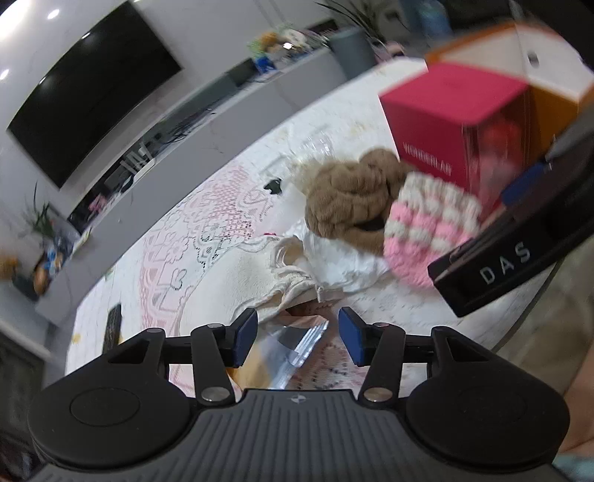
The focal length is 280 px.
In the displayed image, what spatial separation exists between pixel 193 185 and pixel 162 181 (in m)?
0.209

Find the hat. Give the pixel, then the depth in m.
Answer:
[427,226], 0.178 m

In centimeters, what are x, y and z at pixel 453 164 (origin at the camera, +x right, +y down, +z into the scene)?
(11.4, -6.3, 17.3)

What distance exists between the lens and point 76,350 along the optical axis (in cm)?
43.7

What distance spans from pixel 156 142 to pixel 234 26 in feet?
3.103

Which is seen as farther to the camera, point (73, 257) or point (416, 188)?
point (73, 257)

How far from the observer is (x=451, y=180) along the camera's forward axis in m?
0.188

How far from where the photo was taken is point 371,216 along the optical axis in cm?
21.6

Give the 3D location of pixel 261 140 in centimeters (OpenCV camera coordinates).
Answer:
(-7.8, -23.7, 56.1)

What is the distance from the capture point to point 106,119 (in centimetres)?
128.0

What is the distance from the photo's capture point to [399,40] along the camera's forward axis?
69.01 inches

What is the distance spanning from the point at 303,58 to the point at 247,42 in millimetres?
404

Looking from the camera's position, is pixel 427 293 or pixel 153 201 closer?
pixel 427 293

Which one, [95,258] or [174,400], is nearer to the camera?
[174,400]

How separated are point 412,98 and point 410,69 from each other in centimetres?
44.9

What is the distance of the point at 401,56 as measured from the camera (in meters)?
1.164

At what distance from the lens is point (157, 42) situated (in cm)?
114.4

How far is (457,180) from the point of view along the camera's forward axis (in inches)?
7.09

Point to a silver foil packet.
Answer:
(297, 345)
